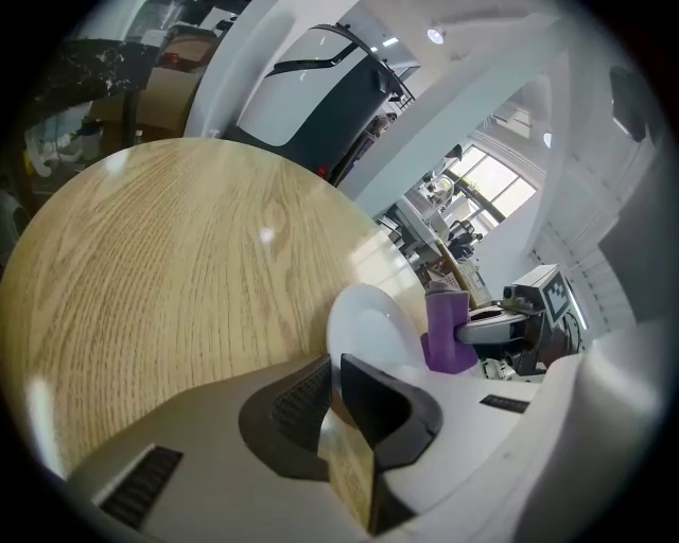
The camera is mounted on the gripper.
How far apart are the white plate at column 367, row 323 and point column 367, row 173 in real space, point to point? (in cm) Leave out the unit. 75.0
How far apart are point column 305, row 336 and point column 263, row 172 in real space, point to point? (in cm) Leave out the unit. 23.2
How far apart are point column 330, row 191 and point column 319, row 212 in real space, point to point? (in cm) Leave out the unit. 11.9
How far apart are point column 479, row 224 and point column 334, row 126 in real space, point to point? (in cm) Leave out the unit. 572.8
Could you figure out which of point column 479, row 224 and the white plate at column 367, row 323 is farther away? point column 479, row 224
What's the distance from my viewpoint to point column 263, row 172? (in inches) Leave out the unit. 7.9
